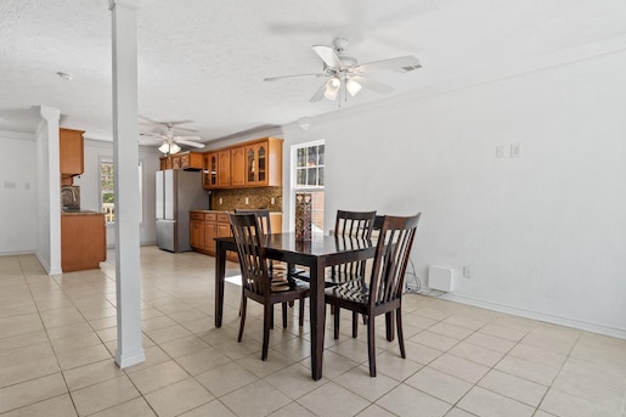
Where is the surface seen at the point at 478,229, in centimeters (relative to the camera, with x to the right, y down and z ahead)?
(174, 21, 378)

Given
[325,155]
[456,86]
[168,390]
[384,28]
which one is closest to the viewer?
[168,390]

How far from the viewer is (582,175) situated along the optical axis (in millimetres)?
3142

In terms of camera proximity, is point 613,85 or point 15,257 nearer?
point 613,85

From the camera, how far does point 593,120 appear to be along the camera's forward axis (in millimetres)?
3075

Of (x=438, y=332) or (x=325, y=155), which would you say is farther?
(x=325, y=155)

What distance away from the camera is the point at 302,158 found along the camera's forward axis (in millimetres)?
5841

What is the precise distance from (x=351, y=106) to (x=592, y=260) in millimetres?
3134

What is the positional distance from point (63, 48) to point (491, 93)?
4.06m

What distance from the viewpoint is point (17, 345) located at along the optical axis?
8.24 ft

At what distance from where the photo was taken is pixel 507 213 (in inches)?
141

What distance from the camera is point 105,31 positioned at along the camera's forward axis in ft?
8.32

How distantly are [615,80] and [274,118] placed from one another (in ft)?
13.1

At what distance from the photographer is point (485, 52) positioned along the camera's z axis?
3.16 metres

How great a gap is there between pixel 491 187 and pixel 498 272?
87 centimetres

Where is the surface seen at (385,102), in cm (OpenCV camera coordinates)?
(93, -137, 447)

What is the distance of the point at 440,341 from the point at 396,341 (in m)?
0.34

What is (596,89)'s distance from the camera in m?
3.06

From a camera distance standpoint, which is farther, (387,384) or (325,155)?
(325,155)

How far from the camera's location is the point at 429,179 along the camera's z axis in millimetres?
4134

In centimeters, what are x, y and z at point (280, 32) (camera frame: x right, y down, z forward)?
(-26, -138, 264)

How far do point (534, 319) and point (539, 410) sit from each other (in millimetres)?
1682

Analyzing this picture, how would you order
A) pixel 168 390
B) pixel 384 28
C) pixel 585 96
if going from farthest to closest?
pixel 585 96 > pixel 384 28 > pixel 168 390
